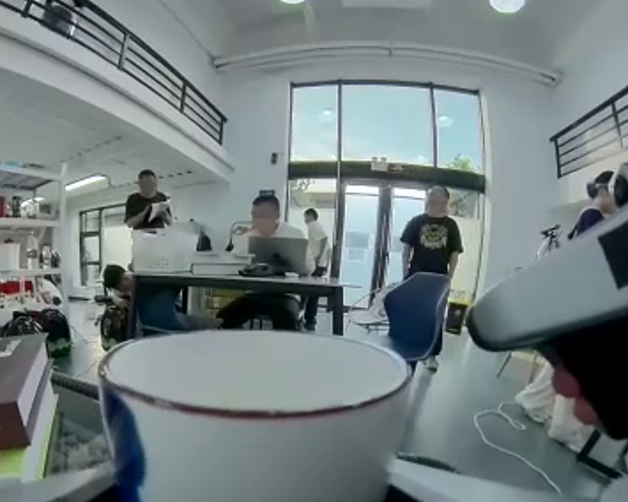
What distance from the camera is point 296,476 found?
52mm

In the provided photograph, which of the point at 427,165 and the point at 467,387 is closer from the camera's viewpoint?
the point at 467,387

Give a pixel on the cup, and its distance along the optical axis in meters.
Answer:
(253, 444), 0.052 meters

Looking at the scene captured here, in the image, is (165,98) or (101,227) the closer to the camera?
(165,98)

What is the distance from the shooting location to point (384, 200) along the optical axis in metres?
4.996

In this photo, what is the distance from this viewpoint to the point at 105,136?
3155 mm

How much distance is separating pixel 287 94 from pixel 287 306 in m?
4.836

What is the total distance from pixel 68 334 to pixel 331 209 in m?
4.435

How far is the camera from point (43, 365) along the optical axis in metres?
0.142

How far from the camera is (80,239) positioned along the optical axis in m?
6.006

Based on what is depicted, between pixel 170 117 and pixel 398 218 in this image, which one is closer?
pixel 170 117

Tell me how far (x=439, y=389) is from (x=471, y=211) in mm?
3865

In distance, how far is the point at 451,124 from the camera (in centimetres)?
498.1

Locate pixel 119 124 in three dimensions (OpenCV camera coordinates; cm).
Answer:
(-204.9, -159.3, 257.1)

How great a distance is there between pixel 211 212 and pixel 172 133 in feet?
6.435

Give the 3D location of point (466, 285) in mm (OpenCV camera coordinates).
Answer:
(2687, 478, 4667)

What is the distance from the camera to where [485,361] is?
281.7cm

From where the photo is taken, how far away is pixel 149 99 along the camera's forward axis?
9.107ft
